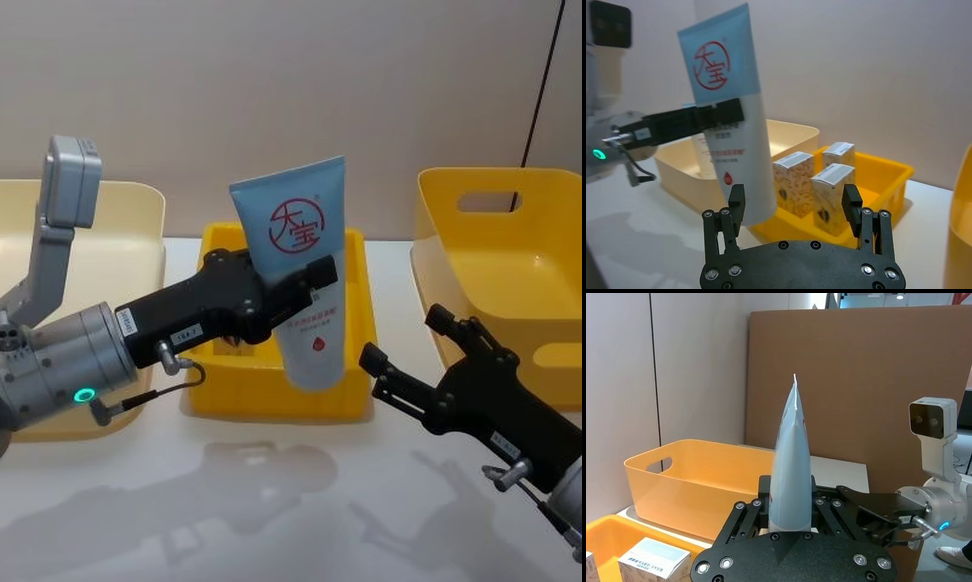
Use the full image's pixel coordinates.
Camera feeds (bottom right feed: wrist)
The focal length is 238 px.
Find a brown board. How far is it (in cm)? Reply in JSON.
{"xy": [857, 383], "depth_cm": 79.3}
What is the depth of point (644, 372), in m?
0.49
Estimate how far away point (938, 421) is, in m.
0.26
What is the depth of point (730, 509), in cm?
37.8
